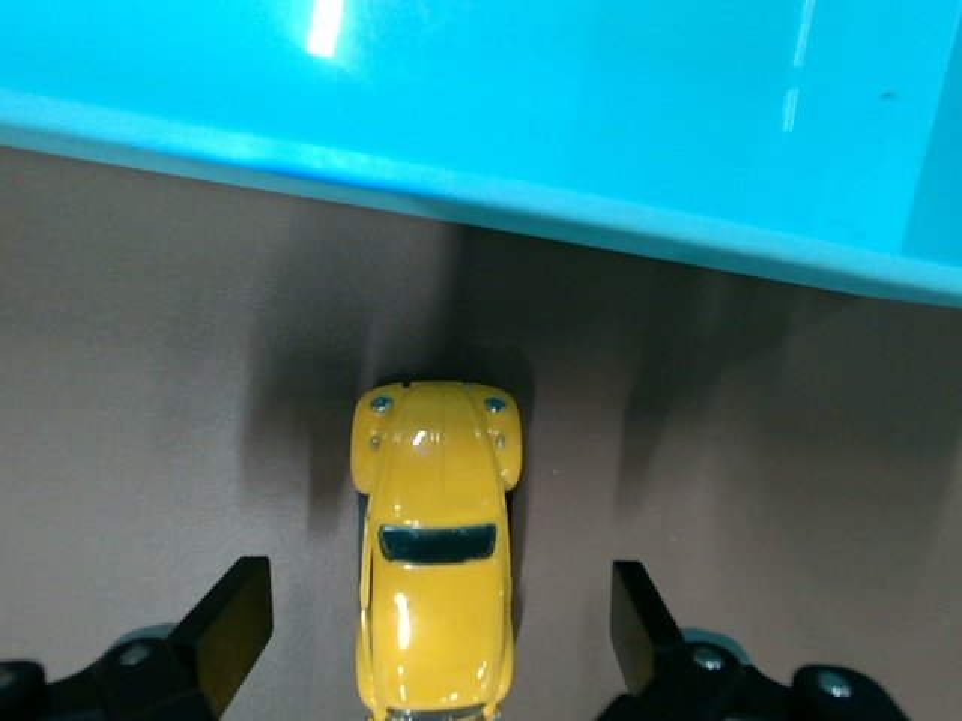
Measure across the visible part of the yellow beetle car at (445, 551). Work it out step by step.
Actual span ~ 3.8 cm
Edges: (361, 551), (508, 551)
Apparent span = 508 - 361 = 147 px
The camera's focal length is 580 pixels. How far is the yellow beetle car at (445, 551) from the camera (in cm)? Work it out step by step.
Distance = focal length * actual span / apparent span = 580 * 3.8 / 147 = 15.0 cm
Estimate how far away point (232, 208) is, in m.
0.162
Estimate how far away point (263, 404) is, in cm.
17.0
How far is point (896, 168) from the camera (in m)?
0.183
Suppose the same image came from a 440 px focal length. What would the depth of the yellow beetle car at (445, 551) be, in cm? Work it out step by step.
Distance = focal length * actual span / apparent span = 440 * 3.8 / 147 = 11.4 cm
